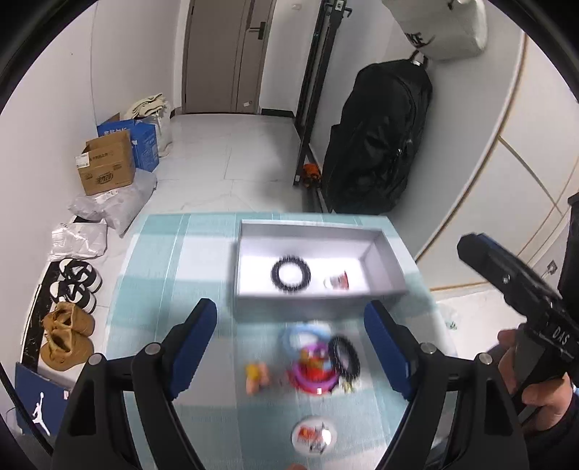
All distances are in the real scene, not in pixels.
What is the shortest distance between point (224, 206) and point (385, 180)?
75.6 cm

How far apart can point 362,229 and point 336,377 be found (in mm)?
181

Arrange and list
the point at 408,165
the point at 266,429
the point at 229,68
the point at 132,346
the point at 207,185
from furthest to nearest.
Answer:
the point at 229,68 > the point at 207,185 > the point at 408,165 > the point at 132,346 > the point at 266,429

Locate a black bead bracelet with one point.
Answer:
[290, 276]

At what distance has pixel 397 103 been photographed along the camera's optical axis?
0.35m

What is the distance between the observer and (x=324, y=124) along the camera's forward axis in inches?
46.19

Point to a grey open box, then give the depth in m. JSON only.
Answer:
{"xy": [311, 231], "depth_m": 0.270}

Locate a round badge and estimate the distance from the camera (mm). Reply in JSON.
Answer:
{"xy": [314, 436], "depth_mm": 152}

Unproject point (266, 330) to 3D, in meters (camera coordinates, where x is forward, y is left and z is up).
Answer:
(0.229, 0.025, -0.091)

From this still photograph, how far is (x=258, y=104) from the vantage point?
2.05m

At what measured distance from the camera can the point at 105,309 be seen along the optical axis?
559 mm

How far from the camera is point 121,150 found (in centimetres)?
68.6

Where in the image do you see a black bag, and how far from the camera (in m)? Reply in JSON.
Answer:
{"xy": [380, 137], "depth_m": 0.413}

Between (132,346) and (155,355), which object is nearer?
(155,355)

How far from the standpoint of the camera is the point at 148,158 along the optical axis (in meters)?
1.02

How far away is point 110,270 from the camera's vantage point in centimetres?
65.9

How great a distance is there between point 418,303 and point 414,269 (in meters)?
0.07

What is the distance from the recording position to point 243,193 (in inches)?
43.27

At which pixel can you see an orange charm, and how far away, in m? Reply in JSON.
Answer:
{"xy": [256, 375], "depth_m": 0.174}

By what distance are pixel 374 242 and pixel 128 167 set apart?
1025 mm

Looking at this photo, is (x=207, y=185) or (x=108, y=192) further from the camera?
(x=207, y=185)

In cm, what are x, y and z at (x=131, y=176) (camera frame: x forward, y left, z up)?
(80.4, 73.1, 32.7)
